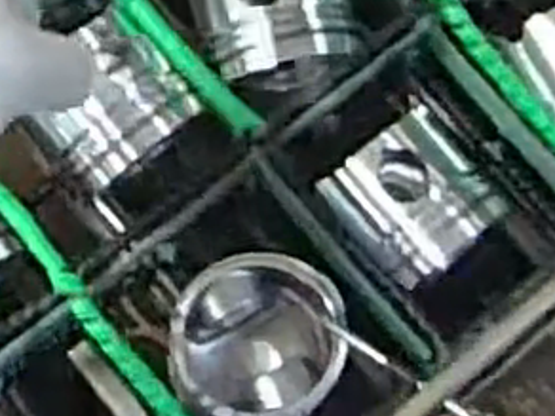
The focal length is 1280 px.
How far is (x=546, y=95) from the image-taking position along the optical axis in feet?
2.446

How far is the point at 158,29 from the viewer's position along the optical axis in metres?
0.714

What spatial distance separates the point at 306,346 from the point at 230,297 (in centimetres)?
5.6

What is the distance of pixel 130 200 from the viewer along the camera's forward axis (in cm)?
75.9

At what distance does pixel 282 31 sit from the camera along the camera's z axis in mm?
736

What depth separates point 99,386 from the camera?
0.748 metres

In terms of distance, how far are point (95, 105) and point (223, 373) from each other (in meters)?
0.167

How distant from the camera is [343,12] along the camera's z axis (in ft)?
2.471

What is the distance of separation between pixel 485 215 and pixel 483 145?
0.339 ft

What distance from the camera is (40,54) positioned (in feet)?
1.560

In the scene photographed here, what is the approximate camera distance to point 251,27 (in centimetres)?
73.8

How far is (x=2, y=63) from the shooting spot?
0.454m

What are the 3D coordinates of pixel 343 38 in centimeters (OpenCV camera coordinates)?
(3.7, -9.8, 74.5)

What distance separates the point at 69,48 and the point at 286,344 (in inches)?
11.45

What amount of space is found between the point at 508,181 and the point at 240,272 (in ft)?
0.643

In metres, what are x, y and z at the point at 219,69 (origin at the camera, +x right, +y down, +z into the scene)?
(-0.034, -0.080, 0.744)

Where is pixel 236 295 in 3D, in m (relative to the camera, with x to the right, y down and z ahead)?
(-0.023, 0.048, 0.702)

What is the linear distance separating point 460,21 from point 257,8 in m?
0.115
